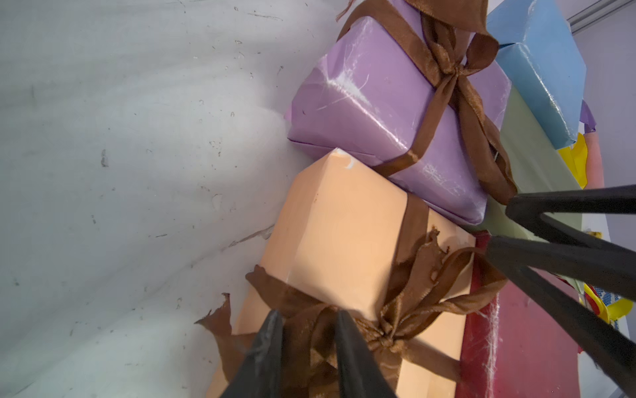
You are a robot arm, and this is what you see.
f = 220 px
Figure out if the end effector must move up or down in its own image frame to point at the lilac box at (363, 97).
up

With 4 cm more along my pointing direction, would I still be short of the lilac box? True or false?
True

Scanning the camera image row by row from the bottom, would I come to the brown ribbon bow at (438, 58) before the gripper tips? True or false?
False

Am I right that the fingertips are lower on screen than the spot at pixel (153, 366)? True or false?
False

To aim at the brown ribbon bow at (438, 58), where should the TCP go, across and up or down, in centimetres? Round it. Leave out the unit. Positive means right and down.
[8, -10]

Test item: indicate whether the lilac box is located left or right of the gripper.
right

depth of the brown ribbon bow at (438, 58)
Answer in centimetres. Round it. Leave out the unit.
14

